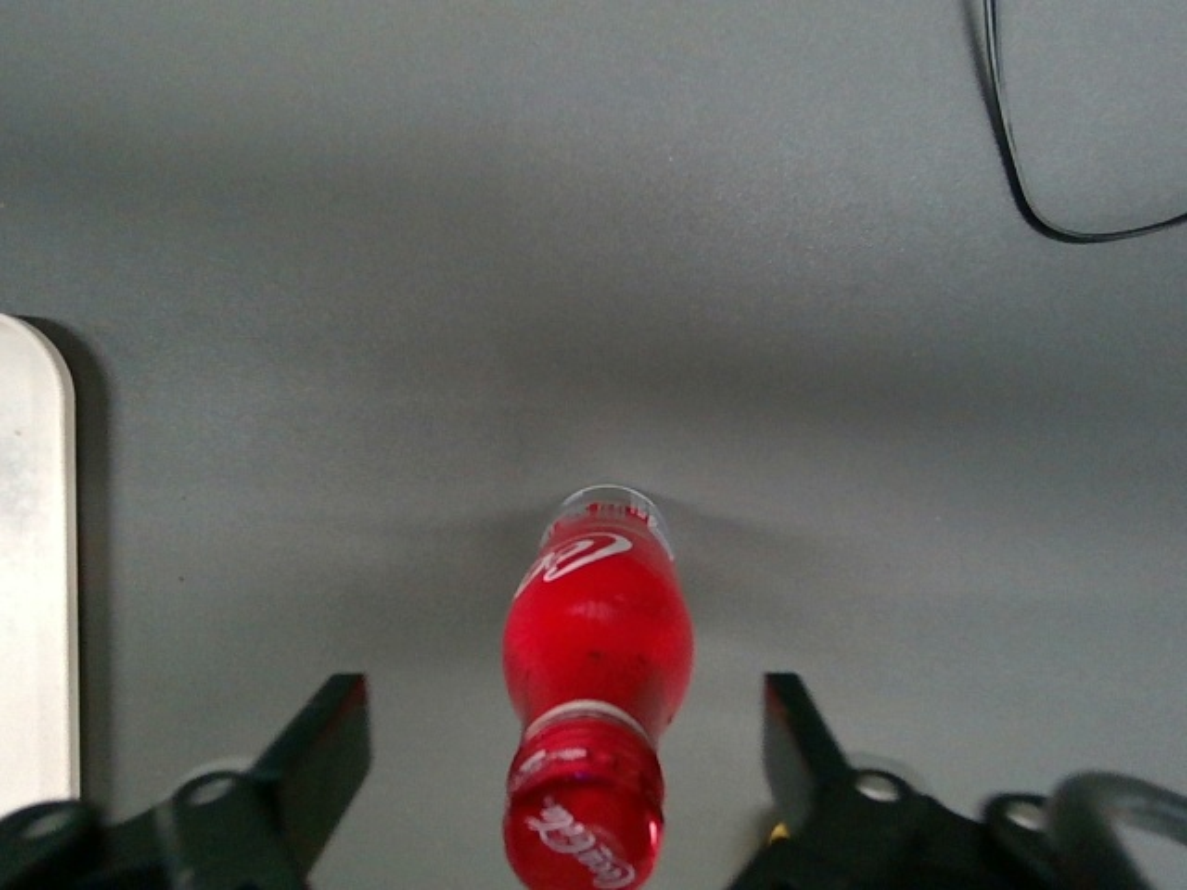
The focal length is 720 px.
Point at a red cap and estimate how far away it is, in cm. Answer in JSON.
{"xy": [583, 824], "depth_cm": 11.5}
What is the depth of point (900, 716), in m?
0.31
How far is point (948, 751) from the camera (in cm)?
30.8
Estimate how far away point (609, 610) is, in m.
0.17
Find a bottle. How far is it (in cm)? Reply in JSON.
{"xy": [599, 629], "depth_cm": 16.3}
